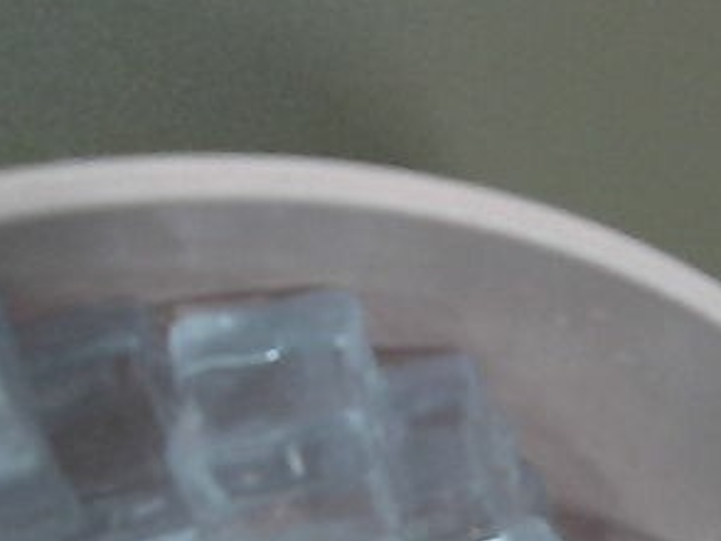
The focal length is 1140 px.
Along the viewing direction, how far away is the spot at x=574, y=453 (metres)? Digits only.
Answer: 0.143
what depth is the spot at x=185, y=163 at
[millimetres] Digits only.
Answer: 189
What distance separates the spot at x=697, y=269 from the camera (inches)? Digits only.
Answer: 8.7
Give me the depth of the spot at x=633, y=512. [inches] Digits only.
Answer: 5.8
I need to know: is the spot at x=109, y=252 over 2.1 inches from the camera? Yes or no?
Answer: yes
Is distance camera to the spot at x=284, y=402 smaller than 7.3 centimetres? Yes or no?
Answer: no
